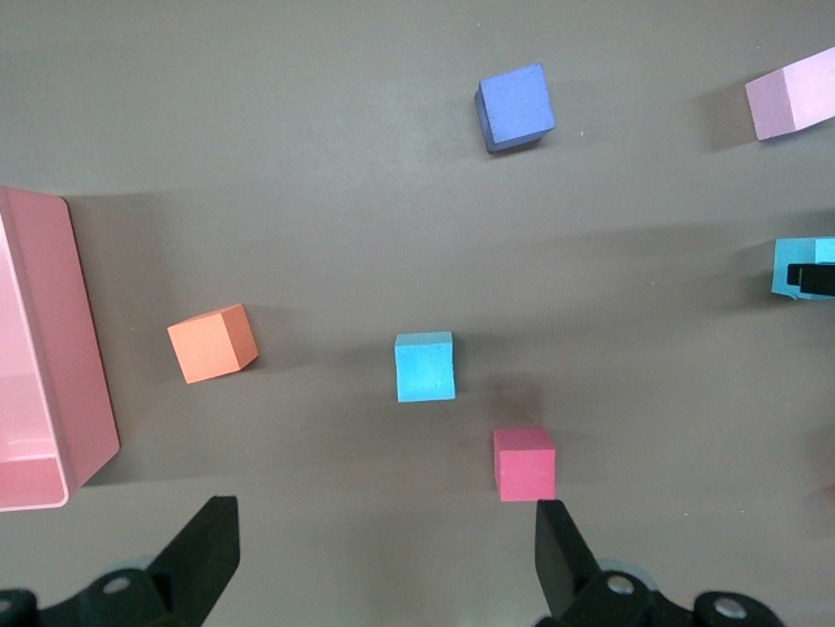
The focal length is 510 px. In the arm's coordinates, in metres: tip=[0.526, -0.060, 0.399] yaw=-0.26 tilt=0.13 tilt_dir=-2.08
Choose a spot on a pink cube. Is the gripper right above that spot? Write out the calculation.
Pink cube: pixel (523, 451)
Where the gripper would land: (423, 297)
Gap right in the picture ≈ 0.102 m
Gap up in the picture ≈ -0.152 m
Picture right, in the arm's axes = (cos(yaw), sin(yaw)) = (cos(-0.26), sin(-0.26)) = (0.966, -0.257)
Picture up, in the arm's axes = (-sin(yaw), cos(yaw)) = (0.257, 0.966)
Move = gap right × picture right + gap up × picture up = 0.102 × (0.966, -0.257) + (-0.152) × (0.257, 0.966) = (0.059, -0.173) m
Goal = tip + move = (0.526, -0.060) + (0.059, -0.173) = (0.585, -0.233) m
Distance to move = √(0.059² + (-0.173)²) = 0.183 m
Lined up (within 0.02 m)? 0.183 ≥ 0.02, so no
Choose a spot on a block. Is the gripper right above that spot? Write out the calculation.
Block: pixel (512, 101)
Where the gripper would land: (423, 297)
Gap right in the picture ≈ 0.086 m
Gap up in the picture ≈ 0.191 m
Picture right, in the arm's axes = (cos(yaw), sin(yaw)) = (cos(-0.26), sin(-0.26)) = (0.966, -0.257)
Picture up, in the arm's axes = (-sin(yaw), cos(yaw)) = (0.257, 0.966)
Move = gap right × picture right + gap up × picture up = 0.086 × (0.966, -0.257) + 0.191 × (0.257, 0.966) = (0.132, 0.162) m
Goal = tip + move = (0.526, -0.060) + (0.132, 0.162) = (0.658, 0.102) m
Distance to move = √(0.132² + 0.162²) = 0.209 m
Lined up (within 0.02 m)? 0.209 ≥ 0.02, so no
